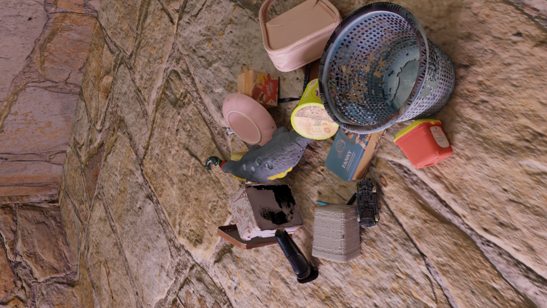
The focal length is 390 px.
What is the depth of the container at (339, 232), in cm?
90.5
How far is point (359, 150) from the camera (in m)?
0.87
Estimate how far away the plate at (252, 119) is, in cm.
112.8
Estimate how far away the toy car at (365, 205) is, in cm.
88.2
